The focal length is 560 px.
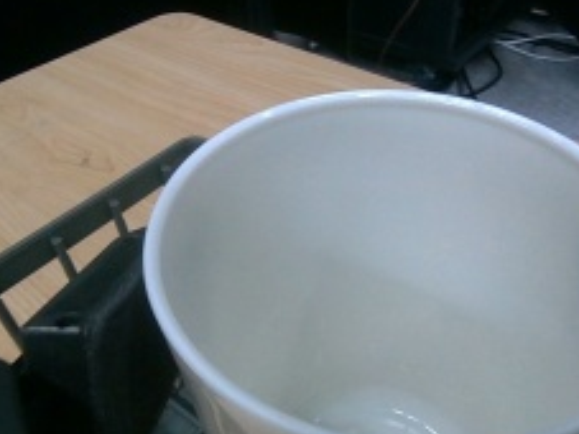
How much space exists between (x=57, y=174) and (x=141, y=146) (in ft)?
0.173

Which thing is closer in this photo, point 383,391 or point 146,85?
point 383,391

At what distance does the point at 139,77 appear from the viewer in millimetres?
435

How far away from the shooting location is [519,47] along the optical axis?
172.8 cm

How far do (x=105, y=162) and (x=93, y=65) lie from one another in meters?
0.140

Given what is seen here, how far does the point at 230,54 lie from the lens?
0.460m

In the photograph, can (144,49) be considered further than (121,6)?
No

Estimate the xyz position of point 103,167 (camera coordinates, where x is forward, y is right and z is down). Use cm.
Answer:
(35.0, -11.3, -3.0)

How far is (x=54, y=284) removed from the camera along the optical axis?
27.7 centimetres

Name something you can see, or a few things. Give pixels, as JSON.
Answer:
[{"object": "white cup", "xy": [404, 310]}, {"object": "basket wire", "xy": [65, 254]}]

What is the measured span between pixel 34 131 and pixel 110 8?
830mm

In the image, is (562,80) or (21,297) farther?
(562,80)

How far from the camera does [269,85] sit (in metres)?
0.418

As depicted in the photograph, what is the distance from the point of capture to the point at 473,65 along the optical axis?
65.15 inches

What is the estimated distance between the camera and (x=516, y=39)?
5.735 feet

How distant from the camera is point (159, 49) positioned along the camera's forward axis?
18.48 inches

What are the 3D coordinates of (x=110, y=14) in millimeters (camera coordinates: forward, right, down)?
(1120, -346, -396)

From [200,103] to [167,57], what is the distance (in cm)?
8.1
